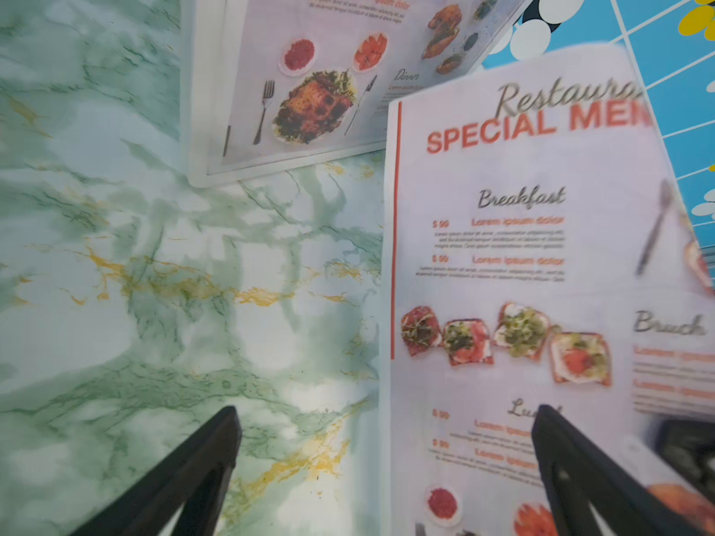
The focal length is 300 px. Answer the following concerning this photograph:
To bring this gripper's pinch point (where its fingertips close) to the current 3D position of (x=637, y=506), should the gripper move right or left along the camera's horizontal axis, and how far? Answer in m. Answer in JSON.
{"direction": "right", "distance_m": 0.048}

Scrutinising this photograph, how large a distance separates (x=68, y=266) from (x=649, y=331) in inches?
10.96

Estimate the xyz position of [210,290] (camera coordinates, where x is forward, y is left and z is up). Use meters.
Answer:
(0.191, 0.089, -0.012)

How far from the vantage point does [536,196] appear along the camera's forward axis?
0.152 metres

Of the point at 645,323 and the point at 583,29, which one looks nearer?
the point at 645,323

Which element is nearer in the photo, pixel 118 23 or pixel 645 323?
pixel 645 323

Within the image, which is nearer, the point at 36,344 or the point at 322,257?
the point at 36,344

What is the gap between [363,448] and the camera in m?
0.230

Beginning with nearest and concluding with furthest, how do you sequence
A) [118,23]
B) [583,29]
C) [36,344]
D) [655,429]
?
[655,429]
[36,344]
[118,23]
[583,29]

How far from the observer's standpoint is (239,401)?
0.624 ft

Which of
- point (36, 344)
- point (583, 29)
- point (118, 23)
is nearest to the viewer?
point (36, 344)

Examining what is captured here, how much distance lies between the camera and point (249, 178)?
217 mm

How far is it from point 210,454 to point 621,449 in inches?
6.80

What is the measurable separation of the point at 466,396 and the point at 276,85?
19.3 centimetres

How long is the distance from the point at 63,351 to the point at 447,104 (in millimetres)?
238

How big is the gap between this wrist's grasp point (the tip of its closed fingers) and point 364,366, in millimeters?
147

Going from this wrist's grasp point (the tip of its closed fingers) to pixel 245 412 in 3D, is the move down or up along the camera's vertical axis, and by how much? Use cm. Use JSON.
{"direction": "down", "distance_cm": 3.5}

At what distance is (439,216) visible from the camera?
180 millimetres

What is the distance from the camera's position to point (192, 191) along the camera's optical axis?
0.639 ft

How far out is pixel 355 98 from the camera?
200mm

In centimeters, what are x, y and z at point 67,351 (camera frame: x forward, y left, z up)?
(15.5, 13.5, -3.6)

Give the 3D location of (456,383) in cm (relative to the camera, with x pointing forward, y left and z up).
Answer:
(17.6, -5.9, -6.3)

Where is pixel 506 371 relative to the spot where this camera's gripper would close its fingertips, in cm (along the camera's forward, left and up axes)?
(6.4, -7.4, -0.7)

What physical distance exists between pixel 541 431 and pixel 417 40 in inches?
8.12

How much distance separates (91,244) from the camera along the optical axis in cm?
16.5

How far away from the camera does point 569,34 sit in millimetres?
395

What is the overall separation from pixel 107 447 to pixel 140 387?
0.083 ft
